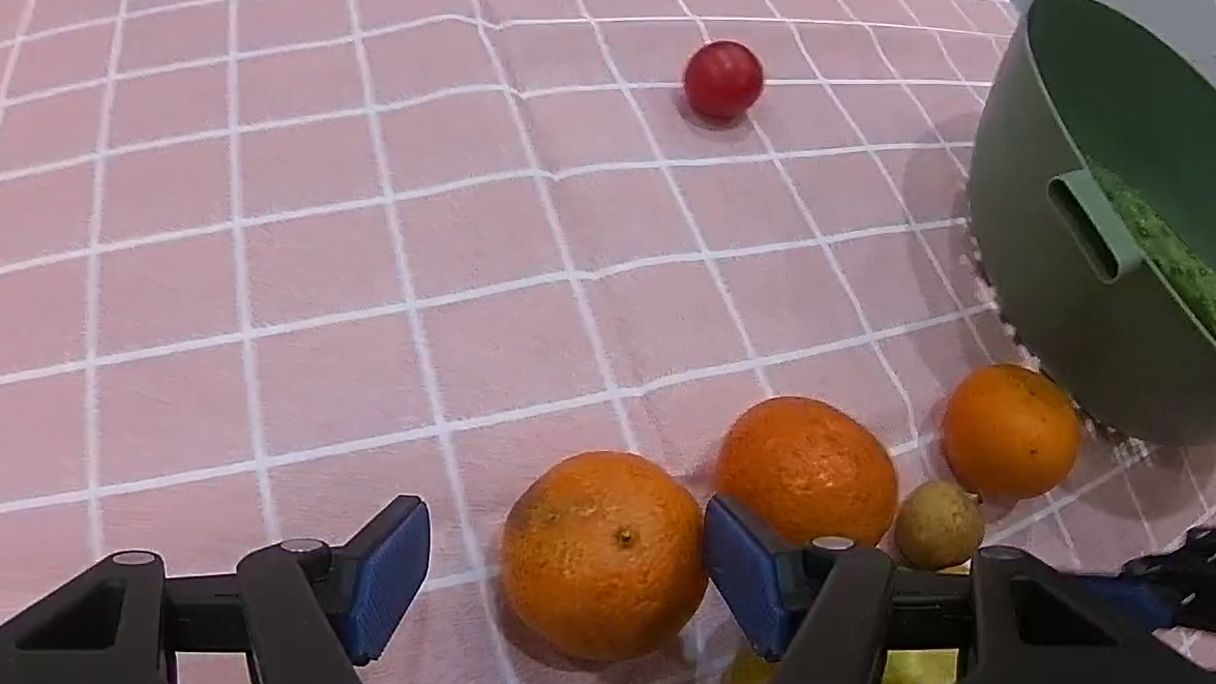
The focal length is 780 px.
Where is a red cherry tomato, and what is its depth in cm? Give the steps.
Pixel: (725, 73)
Opposite edges: (694, 53), (749, 107)
Apparent size = sqrt((749 - 694)^2 + (107 - 53)^2) = 77 px
Real size: about 2.7 cm
Depth = focal length * real size / apparent size = 780 * 2.7 / 77 = 27.4 cm
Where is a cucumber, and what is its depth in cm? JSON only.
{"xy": [1209, 297], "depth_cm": 22.6}
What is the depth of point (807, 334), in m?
0.235
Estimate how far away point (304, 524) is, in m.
0.177
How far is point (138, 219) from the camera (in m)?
0.210
